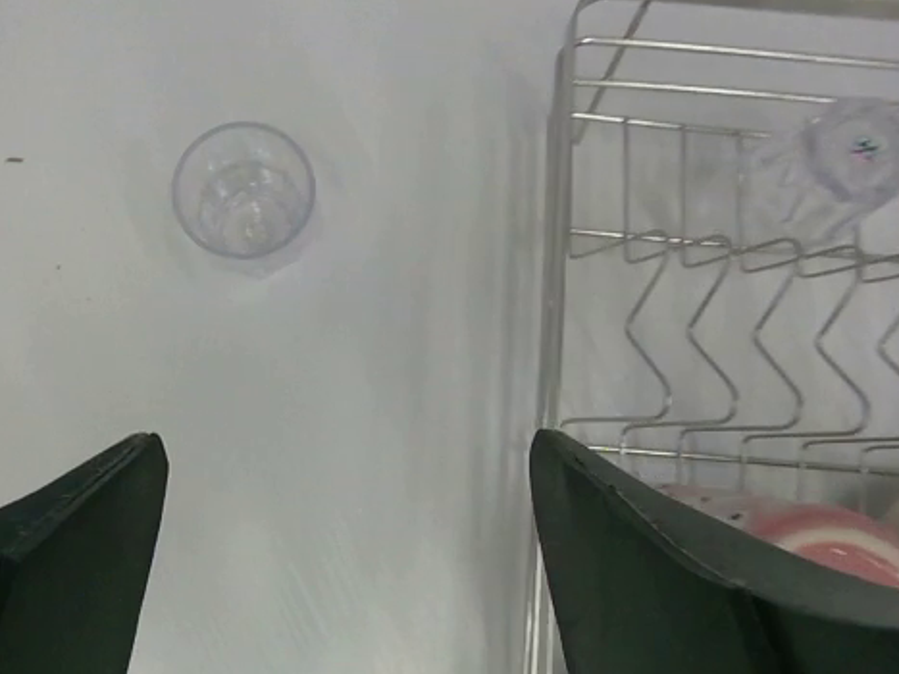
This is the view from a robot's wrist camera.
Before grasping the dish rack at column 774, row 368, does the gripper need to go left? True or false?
false
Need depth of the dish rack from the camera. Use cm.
39.0 centimeters
